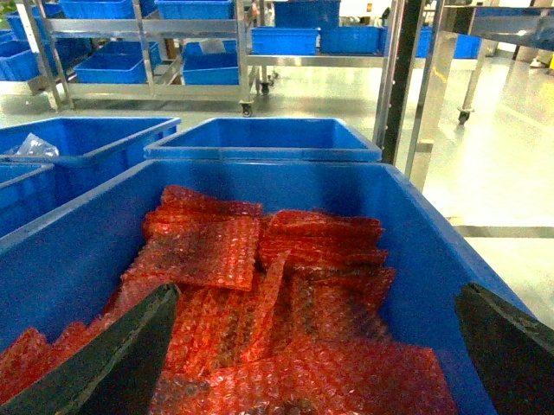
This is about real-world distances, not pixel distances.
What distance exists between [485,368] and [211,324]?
24.3 centimetres

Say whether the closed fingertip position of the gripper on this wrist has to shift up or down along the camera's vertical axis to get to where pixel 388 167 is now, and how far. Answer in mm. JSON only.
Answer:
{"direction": "up", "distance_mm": 90}

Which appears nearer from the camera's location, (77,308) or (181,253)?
(77,308)

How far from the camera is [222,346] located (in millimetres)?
276

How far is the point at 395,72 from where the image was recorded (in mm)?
687

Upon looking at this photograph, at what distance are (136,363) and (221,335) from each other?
0.22 meters

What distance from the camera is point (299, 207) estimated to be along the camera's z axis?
51.5 cm

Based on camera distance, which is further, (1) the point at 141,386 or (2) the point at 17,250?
(2) the point at 17,250

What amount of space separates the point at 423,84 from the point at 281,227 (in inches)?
19.46

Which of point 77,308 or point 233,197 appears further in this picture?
point 233,197

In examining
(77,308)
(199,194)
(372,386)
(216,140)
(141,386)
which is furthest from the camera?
(216,140)

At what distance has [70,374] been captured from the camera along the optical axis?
65 millimetres

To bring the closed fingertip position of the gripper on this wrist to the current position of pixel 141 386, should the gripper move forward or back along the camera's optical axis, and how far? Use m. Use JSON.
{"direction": "back", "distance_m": 0.020}

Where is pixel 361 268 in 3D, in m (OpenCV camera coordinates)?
(0.091, 0.062, 0.401)

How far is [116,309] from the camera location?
0.31 meters

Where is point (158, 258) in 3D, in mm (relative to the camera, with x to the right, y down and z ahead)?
(-137, 48, 385)

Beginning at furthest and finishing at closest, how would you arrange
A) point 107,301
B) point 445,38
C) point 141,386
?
point 445,38 > point 107,301 > point 141,386

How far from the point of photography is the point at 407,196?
0.37 m

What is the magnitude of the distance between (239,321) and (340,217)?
190mm

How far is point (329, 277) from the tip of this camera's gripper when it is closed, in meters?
0.30

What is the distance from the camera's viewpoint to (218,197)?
512mm

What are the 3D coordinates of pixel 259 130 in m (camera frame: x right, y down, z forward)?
(-0.063, -0.230, 0.937)

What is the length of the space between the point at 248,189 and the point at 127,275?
0.686ft

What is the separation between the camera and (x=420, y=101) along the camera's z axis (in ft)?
2.35

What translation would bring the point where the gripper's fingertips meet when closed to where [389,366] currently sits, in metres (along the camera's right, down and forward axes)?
(0.063, 0.079, 0.132)

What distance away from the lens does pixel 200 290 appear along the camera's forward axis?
33.2cm

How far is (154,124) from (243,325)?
0.77 metres
